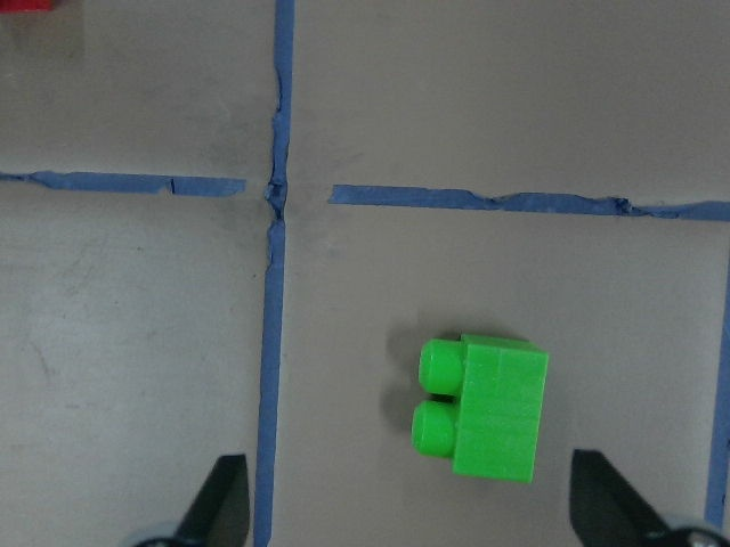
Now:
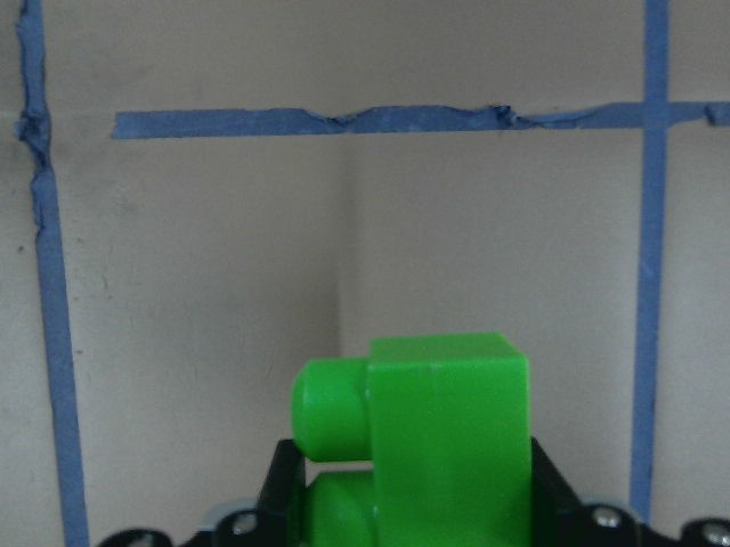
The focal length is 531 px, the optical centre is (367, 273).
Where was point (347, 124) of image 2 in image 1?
[500, 204]
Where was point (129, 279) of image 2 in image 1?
[328, 305]
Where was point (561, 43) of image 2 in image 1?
[670, 154]
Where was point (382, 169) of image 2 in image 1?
[524, 238]
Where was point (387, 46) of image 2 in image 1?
[535, 149]
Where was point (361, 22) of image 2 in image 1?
[517, 131]
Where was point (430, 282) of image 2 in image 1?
[554, 327]
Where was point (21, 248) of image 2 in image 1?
[254, 276]
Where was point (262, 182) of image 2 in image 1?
[433, 242]
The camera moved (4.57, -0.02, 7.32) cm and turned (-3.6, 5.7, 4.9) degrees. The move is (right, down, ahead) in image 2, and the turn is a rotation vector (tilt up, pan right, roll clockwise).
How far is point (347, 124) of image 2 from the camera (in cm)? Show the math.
Match in image 1: (500, 204)
Lens distortion: small
Corrected for the turn = (500, 204) rotated by (3.6, -5.7, -4.9) degrees = (439, 163)
Disparity in x = 439 - 347 = 92 px
Pixels from centre = 439 - 367 = 72 px
Depth = (focal length · move right - pixels from centre · move ahead) / disparity = (531 · 4.57 - 72 · 7.32) / 92 = (2426.67 - 527.04) / 92 = 1899.63 / 92 = 20.6 cm
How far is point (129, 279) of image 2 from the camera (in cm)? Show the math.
Match in image 1: (328, 305)
Lens distortion: small
Corrected for the turn = (328, 305) rotated by (3.6, -5.7, -4.9) degrees = (276, 277)
Disparity in x = 276 - 129 = 147 px
Pixels from centre = 276 - 367 = -91 px
Depth = (focal length · move right - pixels from centre · move ahead) / disparity = (531 · 4.57 - (-91) · 7.32) / 147 = (2426.67 - (-666.12)) / 147 = 3092.79 / 147 = 21.0 cm
